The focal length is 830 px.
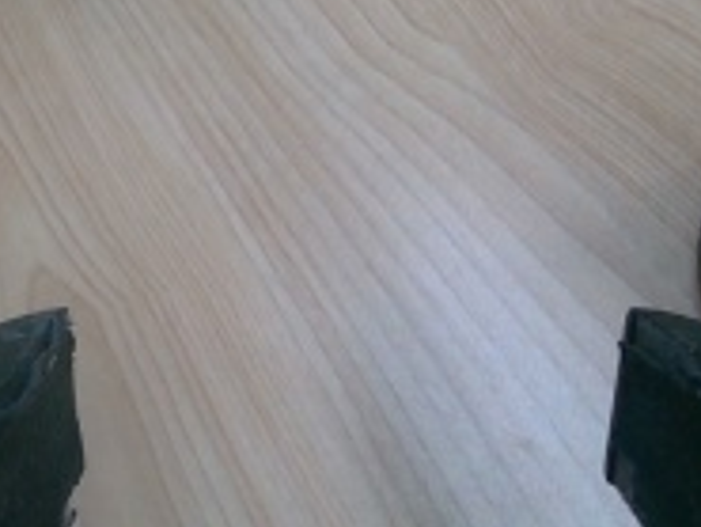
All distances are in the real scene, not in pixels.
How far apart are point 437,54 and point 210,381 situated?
11.4cm

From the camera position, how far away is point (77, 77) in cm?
25.4

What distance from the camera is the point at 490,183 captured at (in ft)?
0.693

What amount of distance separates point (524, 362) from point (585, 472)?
0.027 meters

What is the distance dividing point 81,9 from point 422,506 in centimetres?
20.0

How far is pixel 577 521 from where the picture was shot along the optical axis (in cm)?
16.2

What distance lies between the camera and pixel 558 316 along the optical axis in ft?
0.617

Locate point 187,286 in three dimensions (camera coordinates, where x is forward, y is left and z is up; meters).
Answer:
(0.205, 0.041, -0.006)

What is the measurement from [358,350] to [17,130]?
0.430ft

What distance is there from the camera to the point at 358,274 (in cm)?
20.1

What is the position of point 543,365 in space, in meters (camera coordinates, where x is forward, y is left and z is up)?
(0.182, -0.041, -0.022)

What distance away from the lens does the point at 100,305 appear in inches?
8.06

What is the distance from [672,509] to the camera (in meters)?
0.090

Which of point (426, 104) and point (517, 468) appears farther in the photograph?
point (426, 104)

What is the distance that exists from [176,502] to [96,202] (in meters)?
0.091

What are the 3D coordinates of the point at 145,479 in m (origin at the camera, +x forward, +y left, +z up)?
(0.177, 0.045, -0.048)

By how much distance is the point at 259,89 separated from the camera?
24.1cm

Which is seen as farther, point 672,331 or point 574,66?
point 574,66

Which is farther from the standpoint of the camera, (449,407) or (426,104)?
(426,104)

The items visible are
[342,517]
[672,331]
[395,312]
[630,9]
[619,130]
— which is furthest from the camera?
[630,9]

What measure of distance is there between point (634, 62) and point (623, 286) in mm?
70

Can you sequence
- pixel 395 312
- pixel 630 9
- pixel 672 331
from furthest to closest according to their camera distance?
pixel 630 9 → pixel 395 312 → pixel 672 331

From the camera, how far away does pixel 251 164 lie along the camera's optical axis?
8.84 inches
